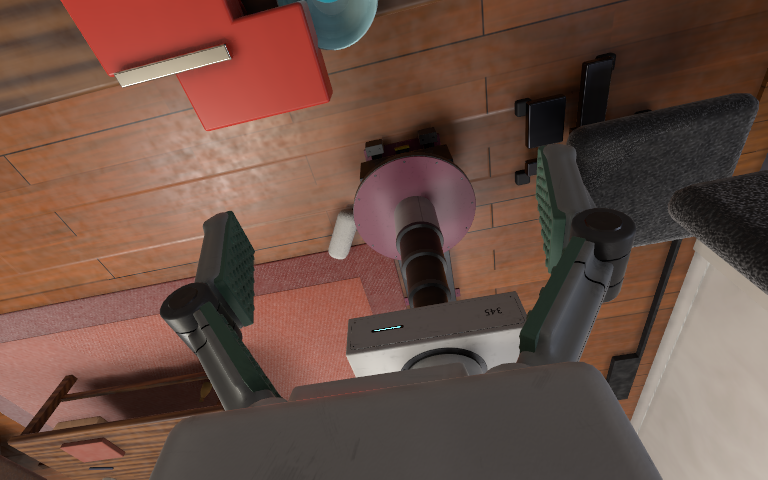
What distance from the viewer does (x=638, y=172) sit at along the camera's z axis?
3.311 ft

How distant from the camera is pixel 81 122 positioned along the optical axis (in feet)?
4.58

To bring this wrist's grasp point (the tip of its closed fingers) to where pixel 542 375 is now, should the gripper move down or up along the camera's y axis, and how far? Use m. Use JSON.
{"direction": "down", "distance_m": 0.037}

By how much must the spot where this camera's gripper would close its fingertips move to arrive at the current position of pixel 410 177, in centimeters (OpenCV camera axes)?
(9.5, -20.9, 112.9)

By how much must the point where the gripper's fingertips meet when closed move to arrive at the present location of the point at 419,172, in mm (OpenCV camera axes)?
(127, -225, 1118)

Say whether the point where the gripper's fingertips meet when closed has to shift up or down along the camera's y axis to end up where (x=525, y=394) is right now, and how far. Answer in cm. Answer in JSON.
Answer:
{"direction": "down", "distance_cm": 3.9}

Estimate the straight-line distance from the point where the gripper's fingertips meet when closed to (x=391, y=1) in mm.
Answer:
554

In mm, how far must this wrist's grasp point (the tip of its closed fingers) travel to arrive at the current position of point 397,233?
1076

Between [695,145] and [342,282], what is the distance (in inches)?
58.99

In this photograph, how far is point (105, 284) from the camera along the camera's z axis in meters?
1.90

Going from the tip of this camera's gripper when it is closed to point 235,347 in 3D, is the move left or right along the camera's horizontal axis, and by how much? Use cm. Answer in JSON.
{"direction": "left", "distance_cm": 3.9}

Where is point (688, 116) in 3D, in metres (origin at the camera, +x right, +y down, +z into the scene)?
(0.792, -0.321, 0.930)

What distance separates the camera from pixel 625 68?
4.368 ft

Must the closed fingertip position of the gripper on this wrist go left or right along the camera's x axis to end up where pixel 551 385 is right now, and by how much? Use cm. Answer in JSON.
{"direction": "right", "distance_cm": 2.6}

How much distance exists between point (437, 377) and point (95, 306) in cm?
251.1

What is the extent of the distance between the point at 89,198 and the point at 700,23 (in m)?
2.51

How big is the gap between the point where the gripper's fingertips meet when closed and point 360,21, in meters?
0.53

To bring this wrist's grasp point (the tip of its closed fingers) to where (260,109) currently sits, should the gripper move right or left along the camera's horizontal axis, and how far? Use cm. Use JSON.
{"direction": "left", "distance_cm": 20.0}

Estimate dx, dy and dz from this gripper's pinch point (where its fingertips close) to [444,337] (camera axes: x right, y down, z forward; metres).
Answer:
(0.122, 0.212, 0.563)

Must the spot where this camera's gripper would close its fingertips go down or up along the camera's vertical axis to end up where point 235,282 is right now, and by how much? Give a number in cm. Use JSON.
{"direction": "down", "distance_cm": 3.1}
